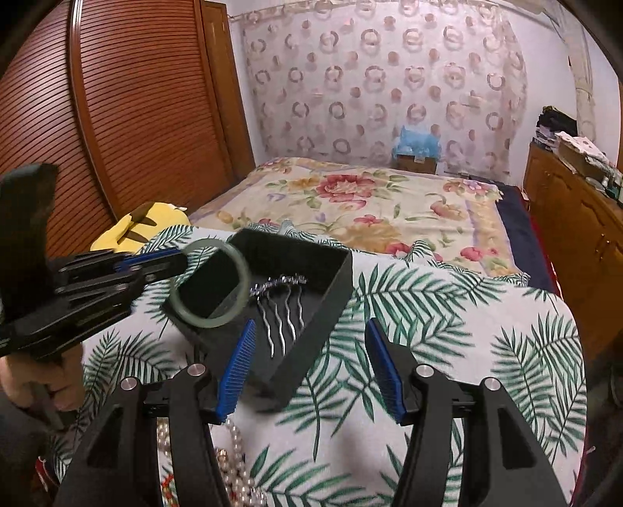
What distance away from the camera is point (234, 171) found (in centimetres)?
130.4

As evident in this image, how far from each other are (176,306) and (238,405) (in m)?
0.099

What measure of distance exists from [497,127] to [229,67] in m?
2.218

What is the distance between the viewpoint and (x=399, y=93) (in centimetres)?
145.0

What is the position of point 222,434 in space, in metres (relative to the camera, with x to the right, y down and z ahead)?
(-0.071, 0.142, 0.141)

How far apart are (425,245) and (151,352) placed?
2.261 feet

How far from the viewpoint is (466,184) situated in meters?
1.000

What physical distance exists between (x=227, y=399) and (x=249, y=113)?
2.367 metres

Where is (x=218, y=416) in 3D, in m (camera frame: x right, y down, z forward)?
(-0.029, 0.050, 0.058)

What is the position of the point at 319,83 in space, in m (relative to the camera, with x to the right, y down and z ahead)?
(0.069, -1.376, 1.601)

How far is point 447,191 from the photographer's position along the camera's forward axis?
38.23 inches

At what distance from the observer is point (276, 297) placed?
0.797 feet

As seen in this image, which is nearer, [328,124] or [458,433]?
[458,433]

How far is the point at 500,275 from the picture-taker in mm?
557

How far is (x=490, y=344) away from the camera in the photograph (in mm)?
165

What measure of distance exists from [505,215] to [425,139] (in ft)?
3.422

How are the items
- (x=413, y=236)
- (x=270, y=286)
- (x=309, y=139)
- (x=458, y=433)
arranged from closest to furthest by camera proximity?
(x=458, y=433) → (x=270, y=286) → (x=413, y=236) → (x=309, y=139)

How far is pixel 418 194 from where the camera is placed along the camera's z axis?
982 millimetres

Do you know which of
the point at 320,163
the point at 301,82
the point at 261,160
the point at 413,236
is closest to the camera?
the point at 413,236

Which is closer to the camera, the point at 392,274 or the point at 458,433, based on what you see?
the point at 458,433

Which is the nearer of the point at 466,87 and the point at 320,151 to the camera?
the point at 466,87

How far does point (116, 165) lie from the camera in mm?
639

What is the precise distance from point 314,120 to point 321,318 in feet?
6.671
